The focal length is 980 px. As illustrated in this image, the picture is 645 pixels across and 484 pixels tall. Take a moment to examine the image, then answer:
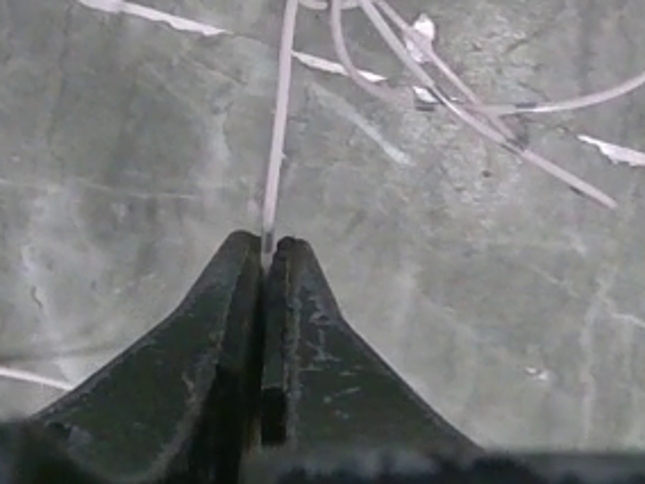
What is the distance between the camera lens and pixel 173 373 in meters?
0.093

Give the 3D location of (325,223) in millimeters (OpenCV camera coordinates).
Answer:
(1, -4, 184)

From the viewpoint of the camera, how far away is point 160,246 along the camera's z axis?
0.590 feet

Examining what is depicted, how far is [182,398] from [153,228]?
0.309ft

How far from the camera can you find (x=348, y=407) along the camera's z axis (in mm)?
85

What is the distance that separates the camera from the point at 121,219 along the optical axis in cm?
17.6

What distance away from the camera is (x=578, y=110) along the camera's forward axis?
0.184 m

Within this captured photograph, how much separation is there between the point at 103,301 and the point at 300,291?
0.251 ft

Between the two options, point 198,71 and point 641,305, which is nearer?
point 198,71

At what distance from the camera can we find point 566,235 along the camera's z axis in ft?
0.637

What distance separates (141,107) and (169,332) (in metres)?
0.073

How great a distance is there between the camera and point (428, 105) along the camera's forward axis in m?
0.178

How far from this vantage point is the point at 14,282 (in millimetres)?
177

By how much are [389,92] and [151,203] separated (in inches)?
1.86

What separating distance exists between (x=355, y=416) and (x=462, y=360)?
121 millimetres

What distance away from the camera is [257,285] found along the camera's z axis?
119 mm

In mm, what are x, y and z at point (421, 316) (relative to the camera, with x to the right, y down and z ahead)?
(19, 14, 196)

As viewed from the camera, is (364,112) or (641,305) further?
(641,305)

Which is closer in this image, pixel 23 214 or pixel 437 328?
pixel 23 214

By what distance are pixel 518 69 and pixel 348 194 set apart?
0.039 m

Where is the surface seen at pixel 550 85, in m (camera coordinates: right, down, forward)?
(0.042, -0.029, 0.181)
